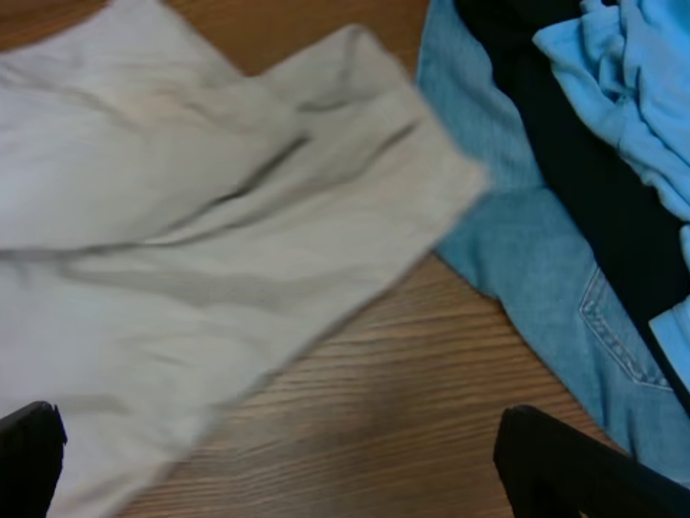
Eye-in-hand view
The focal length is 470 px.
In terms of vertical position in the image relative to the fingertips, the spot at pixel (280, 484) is further down.
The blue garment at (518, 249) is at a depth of 353 mm.
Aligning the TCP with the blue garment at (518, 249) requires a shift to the right.
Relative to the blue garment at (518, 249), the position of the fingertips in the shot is lower.
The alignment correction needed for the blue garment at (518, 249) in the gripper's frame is 180 mm right and 70 mm down.
